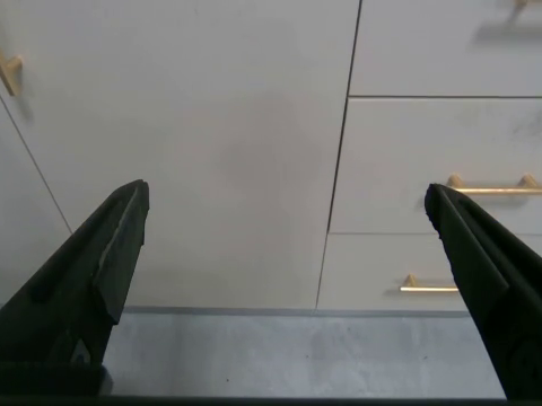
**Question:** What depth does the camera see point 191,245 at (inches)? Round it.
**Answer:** Looks like 20 inches.

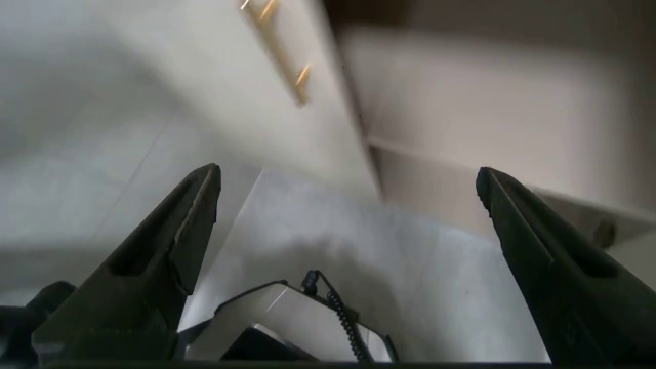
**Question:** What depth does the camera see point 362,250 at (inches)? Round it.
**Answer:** Looks like 34 inches.

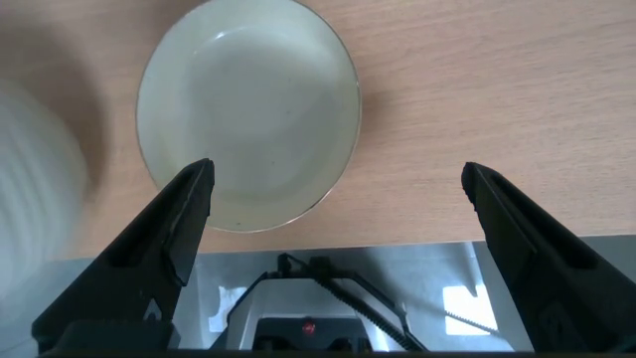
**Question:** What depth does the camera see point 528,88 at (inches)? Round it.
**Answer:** Looks like 7 inches.

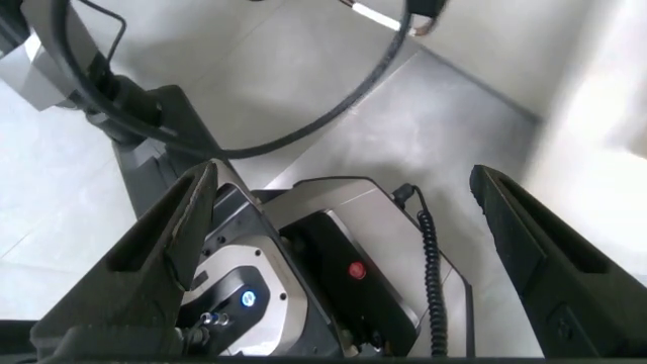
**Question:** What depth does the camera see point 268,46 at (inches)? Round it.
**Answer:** Looks like 26 inches.

